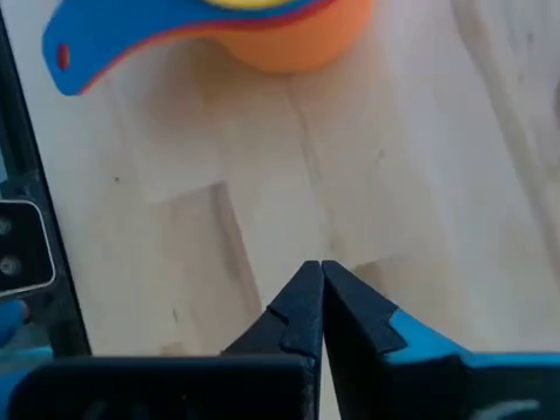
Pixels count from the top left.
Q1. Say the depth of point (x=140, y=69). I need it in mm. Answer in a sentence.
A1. Looking through the camera, point (x=140, y=69) is about 196 millimeters away.

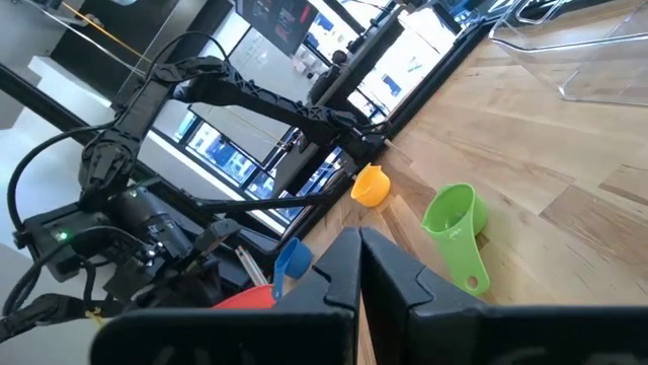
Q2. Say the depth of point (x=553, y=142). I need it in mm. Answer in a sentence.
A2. Looking through the camera, point (x=553, y=142) is about 341 millimeters away.

